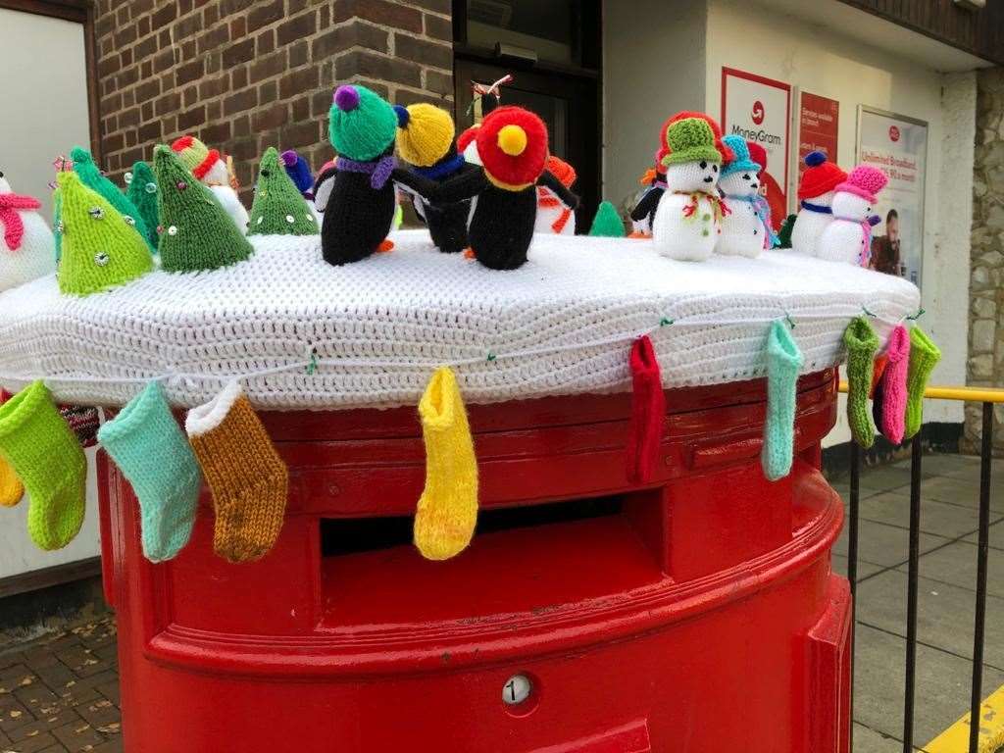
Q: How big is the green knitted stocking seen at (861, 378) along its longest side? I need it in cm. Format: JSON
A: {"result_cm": 10.7}
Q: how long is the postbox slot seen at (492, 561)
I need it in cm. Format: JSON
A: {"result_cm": 28.0}
